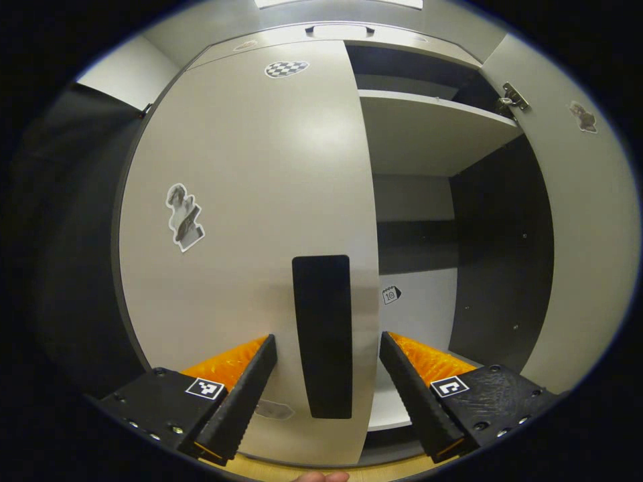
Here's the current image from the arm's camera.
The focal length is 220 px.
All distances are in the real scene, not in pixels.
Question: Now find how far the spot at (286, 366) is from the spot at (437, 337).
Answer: 34.0 cm

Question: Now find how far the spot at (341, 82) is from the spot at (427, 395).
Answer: 27.4 cm

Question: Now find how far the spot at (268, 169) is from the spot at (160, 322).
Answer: 18.5 cm

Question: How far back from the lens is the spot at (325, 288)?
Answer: 11.1 cm

